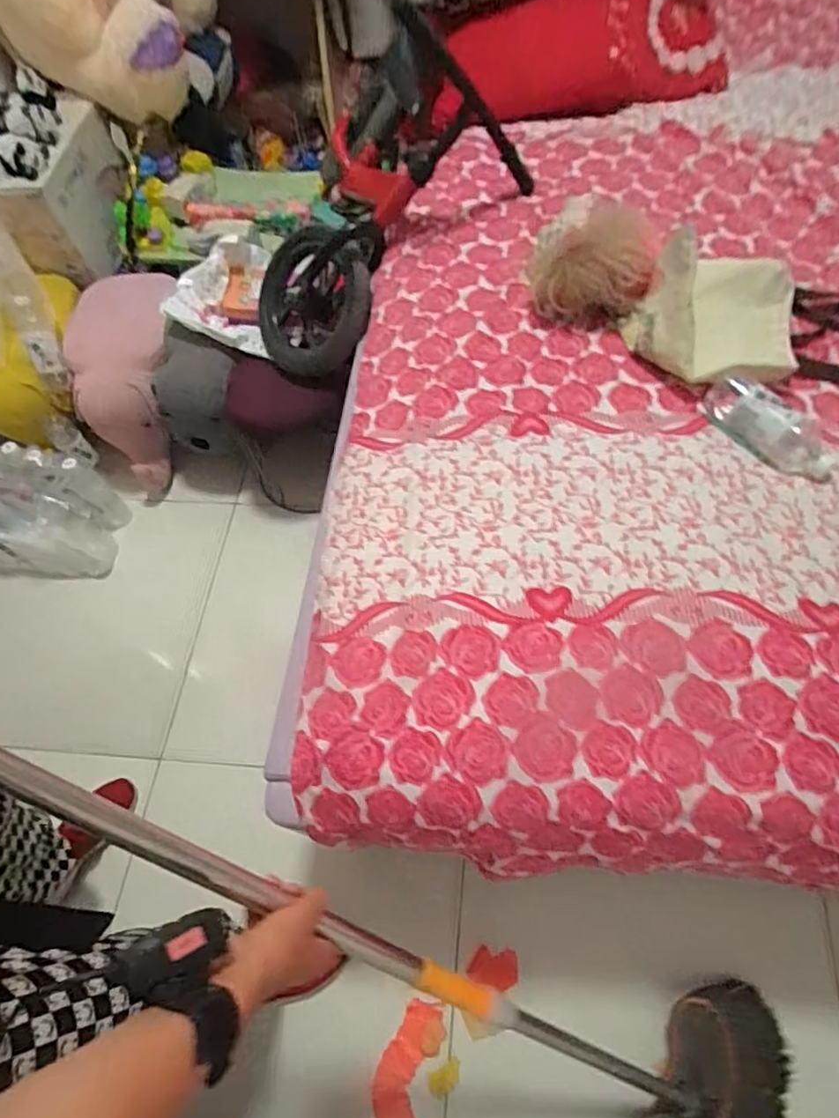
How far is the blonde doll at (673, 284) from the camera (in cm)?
79.3
